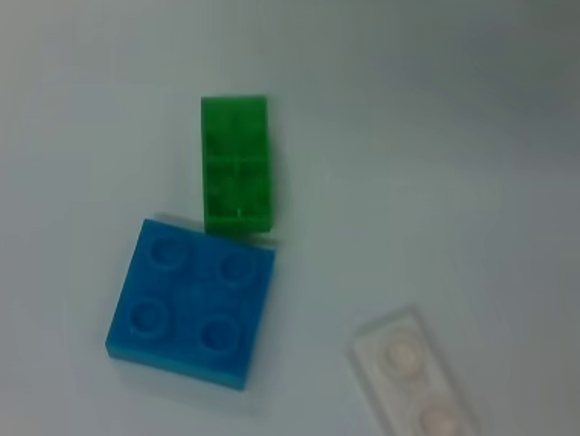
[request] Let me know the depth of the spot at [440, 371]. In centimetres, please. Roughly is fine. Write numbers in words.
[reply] twenty centimetres
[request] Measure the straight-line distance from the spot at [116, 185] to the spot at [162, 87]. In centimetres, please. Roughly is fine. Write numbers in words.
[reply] three centimetres
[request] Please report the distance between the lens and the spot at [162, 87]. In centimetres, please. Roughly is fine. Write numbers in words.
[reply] twenty-three centimetres
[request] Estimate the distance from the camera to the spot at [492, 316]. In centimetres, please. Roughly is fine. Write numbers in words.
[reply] twenty-one centimetres
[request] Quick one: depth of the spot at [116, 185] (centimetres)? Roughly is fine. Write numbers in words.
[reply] twenty-two centimetres
